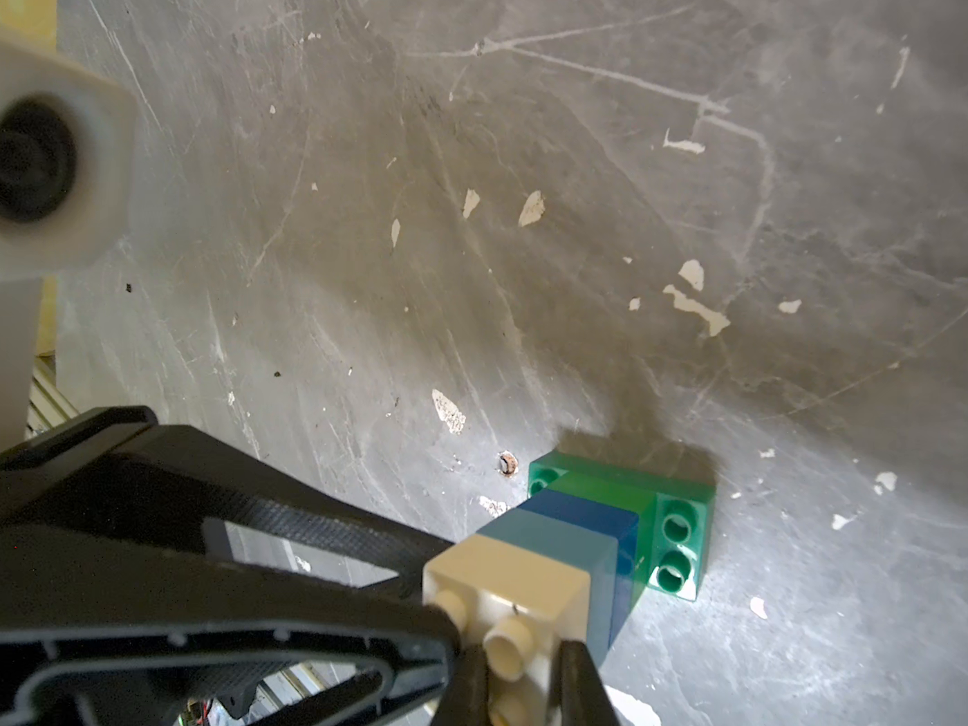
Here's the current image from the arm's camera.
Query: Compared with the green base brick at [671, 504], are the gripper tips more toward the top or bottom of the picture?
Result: bottom
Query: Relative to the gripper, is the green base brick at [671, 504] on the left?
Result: no
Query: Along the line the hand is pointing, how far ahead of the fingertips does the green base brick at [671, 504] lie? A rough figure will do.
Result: 50 mm
